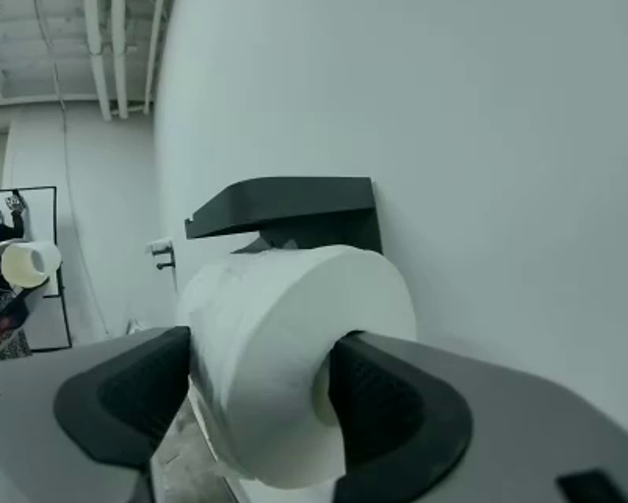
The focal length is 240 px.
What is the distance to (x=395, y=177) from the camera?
0.159m

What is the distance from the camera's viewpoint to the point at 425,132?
0.137 meters

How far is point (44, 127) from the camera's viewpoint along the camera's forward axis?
1371 mm

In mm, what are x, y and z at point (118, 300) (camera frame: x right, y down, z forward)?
(-1853, 556, 1818)

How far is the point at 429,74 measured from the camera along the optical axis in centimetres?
12.2

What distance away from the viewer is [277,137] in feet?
0.839

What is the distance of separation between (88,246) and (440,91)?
275.2 centimetres

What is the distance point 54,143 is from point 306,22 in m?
3.284

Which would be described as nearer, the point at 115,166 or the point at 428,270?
the point at 428,270

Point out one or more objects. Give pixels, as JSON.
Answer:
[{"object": "new roll", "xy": [277, 343]}]

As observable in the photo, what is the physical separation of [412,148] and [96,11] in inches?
80.70

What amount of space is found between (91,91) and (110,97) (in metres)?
0.293

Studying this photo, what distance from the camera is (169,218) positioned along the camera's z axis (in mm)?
1156

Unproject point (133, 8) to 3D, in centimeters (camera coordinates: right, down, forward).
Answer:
(-136.3, -198.7, 94.0)

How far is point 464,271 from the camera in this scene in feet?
0.456

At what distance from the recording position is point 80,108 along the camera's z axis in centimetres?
163.3

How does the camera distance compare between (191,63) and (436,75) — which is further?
(191,63)

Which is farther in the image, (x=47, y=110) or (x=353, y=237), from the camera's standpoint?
(x=47, y=110)
